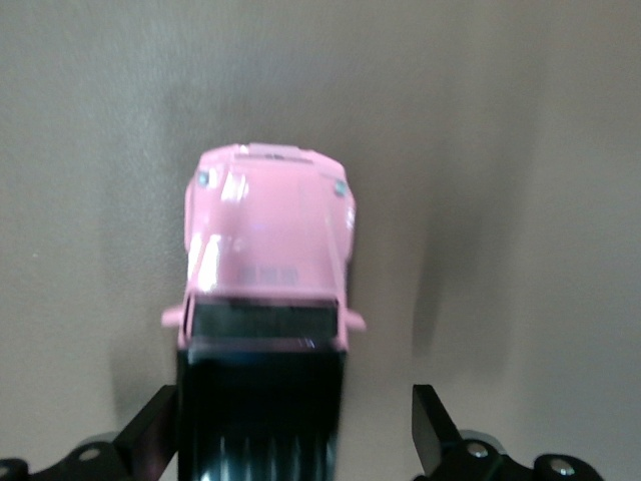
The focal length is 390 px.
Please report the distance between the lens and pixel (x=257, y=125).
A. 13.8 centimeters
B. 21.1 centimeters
A.
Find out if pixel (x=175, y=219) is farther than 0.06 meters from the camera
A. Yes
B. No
A.
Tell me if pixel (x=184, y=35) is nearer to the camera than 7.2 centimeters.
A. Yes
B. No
B.
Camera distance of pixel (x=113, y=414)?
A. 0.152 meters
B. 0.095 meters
A.
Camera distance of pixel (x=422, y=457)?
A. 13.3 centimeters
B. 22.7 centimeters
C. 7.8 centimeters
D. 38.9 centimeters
A.
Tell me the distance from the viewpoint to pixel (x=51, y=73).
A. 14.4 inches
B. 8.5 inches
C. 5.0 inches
C.
